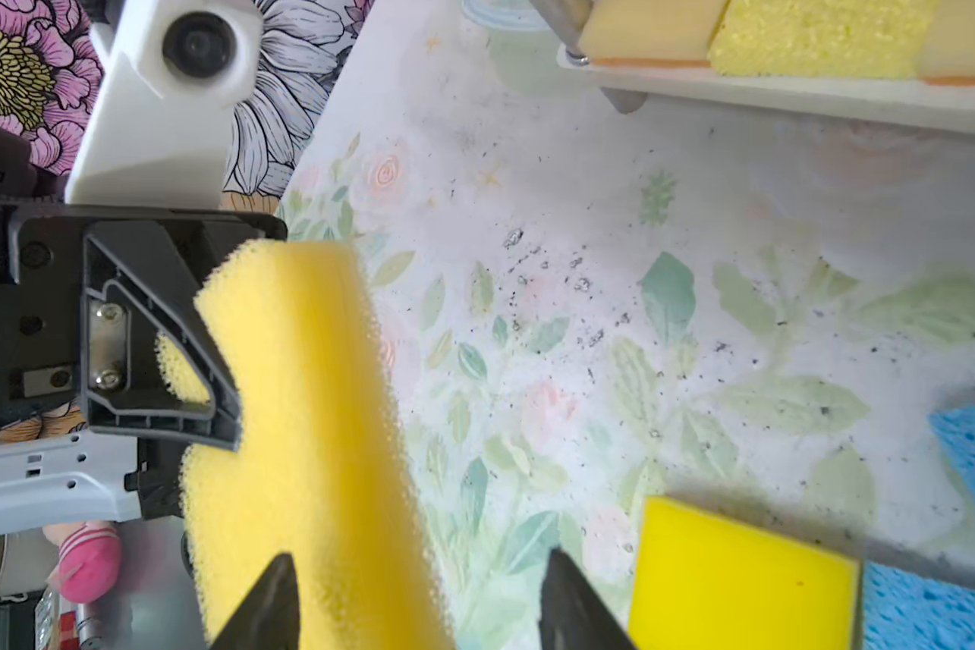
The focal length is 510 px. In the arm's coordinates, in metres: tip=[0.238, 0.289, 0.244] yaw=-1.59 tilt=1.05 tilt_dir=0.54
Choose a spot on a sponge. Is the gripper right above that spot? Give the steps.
Sponge: at (303, 421)
Where the gripper would land: (726, 526)
Gap right in the image ≈ -0.025 m
Gap up in the image ≈ 0.027 m
Image right, in the arm's axes = (cos(yaw), sin(yaw)) = (cos(-1.59), sin(-1.59)) = (-0.019, -1.000)
Image up, in the arm's axes = (-sin(yaw), cos(yaw)) = (1.000, -0.019)
Move = gap right · image right + gap up · image up = -0.025 · (-0.019, -1.000) + 0.027 · (1.000, -0.019) = (0.027, 0.024) m
Target = tip + move = (0.238, 0.289) + (0.027, 0.024) = (0.265, 0.313) m
Length of the move = √(0.027² + 0.024²) = 0.036 m
Lined up (within 0.02 m)? 0.036 ≥ 0.02, so no
